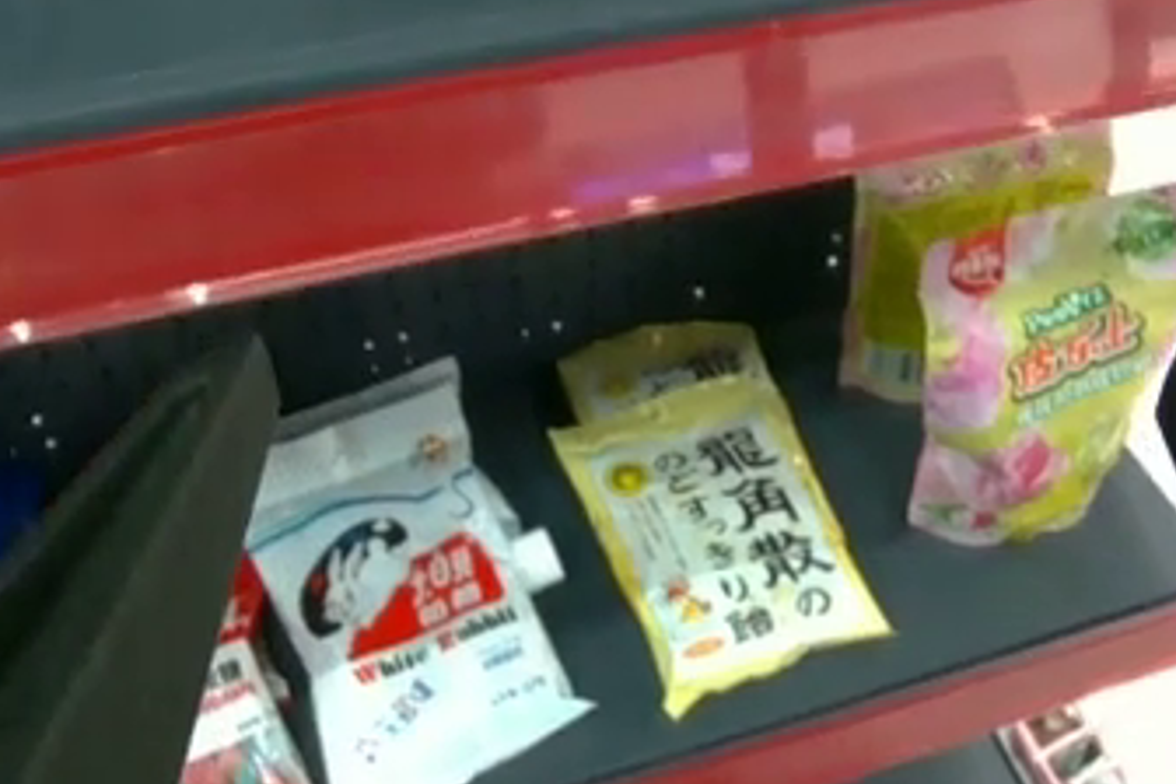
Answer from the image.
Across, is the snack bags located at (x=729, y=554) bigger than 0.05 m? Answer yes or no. yes
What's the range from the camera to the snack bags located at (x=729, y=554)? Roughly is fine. Around 62 cm.
